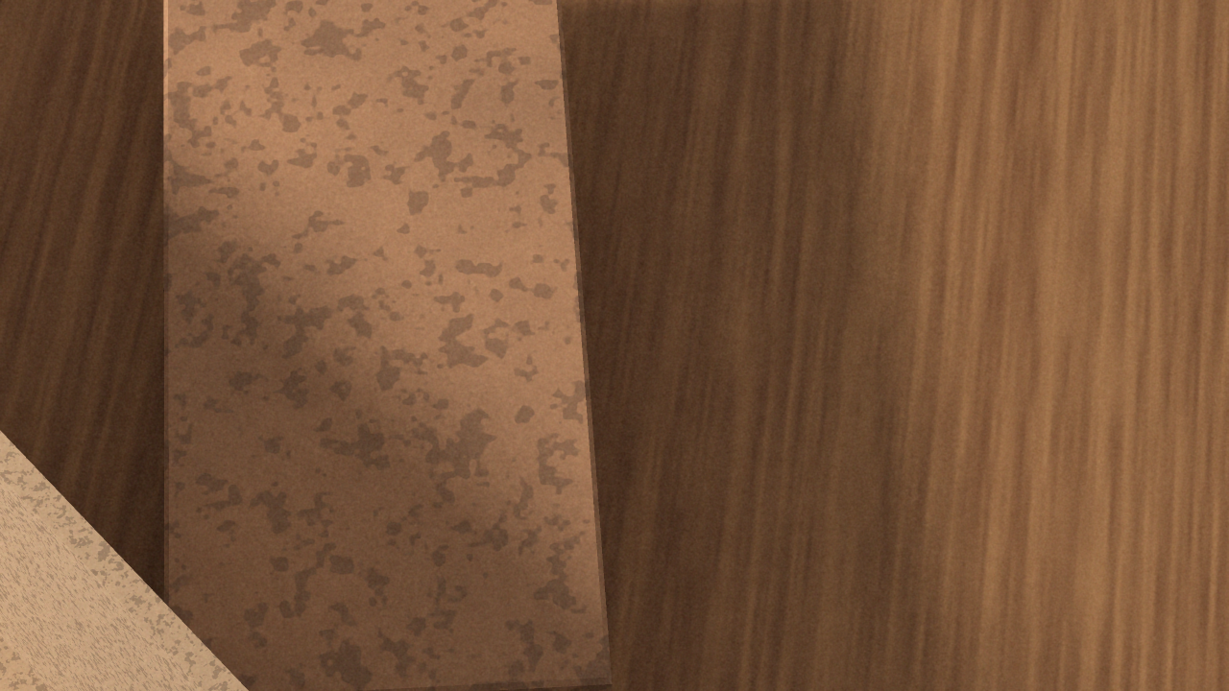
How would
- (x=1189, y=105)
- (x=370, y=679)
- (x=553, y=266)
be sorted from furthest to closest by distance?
(x=1189, y=105)
(x=553, y=266)
(x=370, y=679)

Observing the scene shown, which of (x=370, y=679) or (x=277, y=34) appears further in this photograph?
(x=277, y=34)

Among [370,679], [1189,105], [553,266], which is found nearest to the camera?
[370,679]

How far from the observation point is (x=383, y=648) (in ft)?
1.744

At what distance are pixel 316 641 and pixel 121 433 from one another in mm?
72

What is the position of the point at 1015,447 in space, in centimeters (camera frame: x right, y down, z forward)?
(6.6, 1.7, 58.7)

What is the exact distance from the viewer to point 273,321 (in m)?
0.562

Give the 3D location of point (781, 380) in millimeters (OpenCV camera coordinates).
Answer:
(28, 6, 593)

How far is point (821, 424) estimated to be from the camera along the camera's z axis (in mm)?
588

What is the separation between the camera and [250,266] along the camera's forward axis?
567 millimetres

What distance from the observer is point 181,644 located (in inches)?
18.96

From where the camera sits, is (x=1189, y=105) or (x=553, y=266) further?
(x=1189, y=105)

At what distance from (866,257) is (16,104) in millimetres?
151

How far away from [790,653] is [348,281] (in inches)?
3.64

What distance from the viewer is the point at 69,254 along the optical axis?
604mm

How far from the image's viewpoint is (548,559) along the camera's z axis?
540 millimetres

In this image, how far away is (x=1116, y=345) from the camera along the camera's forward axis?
59.7cm

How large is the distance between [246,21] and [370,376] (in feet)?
0.240

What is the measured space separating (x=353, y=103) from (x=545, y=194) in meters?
0.037

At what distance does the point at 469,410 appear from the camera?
0.554 m

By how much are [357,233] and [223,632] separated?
74 millimetres

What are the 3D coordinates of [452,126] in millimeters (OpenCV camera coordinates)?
(-27, -36, 582)
